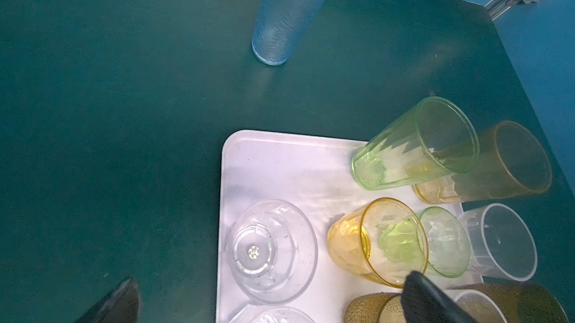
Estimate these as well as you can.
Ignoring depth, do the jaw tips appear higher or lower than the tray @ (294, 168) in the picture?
The jaw tips are lower in the picture.
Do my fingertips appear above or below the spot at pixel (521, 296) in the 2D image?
In the 2D image, the fingertips are above the spot at pixel (521, 296).
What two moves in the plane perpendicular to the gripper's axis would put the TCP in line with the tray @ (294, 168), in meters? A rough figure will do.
You'd move 0.04m to the right and 0.11m down.
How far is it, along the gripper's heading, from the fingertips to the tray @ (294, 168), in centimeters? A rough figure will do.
24cm along the approach axis.
